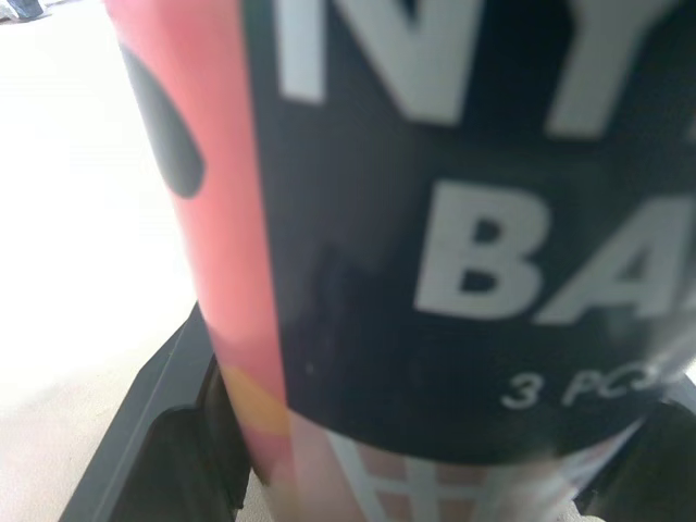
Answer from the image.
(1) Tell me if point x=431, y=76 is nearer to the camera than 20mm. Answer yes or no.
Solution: no
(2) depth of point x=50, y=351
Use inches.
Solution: ~4.3in
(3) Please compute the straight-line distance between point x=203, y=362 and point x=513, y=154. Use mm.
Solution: ~50mm
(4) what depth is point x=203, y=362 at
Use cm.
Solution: ~6.2cm
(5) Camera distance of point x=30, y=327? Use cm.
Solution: ~11.7cm
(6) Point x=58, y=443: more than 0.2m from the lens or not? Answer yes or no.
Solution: no
